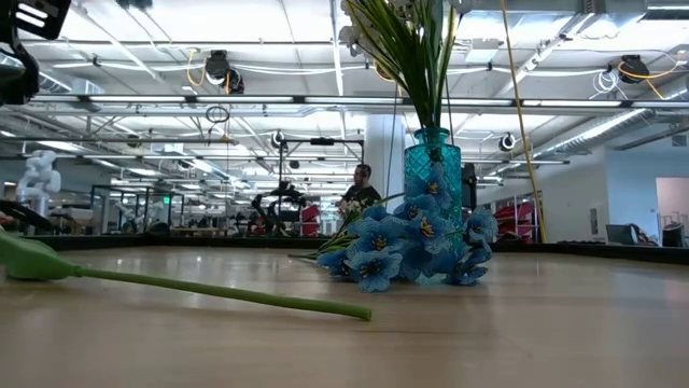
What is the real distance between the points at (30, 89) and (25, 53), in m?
0.056
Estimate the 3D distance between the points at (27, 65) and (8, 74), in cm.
3.1
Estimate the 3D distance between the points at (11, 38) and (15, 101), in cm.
9.4
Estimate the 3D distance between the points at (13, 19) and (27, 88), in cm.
32.3
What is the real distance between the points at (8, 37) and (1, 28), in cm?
2.1
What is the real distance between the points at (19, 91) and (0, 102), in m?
0.047
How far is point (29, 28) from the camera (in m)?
0.333
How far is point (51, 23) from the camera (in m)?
0.352
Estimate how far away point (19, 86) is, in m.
0.551
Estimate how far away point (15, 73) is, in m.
0.546
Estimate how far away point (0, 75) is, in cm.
52.6
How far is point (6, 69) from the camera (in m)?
0.547
